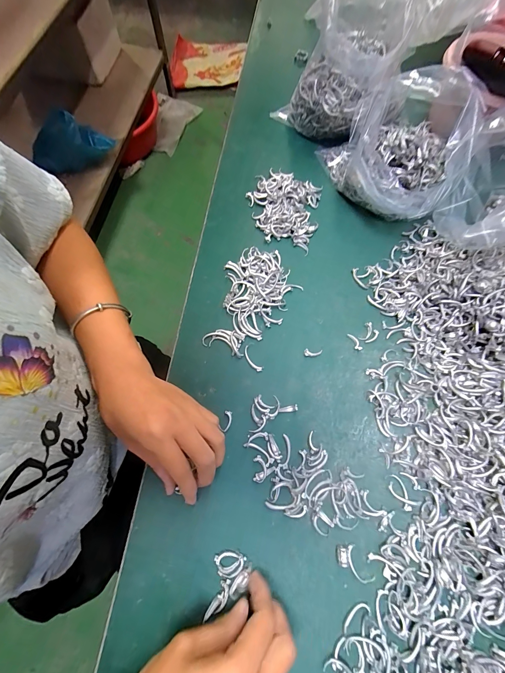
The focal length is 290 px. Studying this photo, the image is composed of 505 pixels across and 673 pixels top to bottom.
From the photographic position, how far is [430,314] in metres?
0.332

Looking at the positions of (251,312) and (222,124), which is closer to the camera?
(251,312)

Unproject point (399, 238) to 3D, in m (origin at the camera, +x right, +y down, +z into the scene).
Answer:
(0.188, -0.126, 0.375)

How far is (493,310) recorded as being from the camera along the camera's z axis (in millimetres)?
307

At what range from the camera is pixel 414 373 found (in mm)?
314

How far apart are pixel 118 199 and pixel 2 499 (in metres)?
1.392

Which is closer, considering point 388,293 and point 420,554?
point 420,554

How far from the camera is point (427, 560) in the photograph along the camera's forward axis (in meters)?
0.251

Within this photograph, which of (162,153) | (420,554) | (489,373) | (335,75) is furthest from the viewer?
(162,153)

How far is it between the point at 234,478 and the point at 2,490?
0.554 feet

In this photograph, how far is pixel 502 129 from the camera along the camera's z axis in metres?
0.312

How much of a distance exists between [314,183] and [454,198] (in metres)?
0.185

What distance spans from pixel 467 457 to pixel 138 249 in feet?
4.157

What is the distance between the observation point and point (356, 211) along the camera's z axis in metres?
0.397

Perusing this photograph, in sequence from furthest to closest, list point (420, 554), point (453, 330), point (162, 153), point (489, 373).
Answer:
point (162, 153) > point (453, 330) > point (489, 373) > point (420, 554)

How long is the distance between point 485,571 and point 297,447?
0.183m

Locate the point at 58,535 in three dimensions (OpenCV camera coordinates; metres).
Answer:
(-0.179, 0.184, 0.270)

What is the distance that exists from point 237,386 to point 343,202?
11.37 inches

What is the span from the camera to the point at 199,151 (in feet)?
4.785

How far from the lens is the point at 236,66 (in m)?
1.419

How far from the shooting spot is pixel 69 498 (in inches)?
10.21

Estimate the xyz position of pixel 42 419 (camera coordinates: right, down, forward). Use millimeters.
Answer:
(-140, 56, 195)
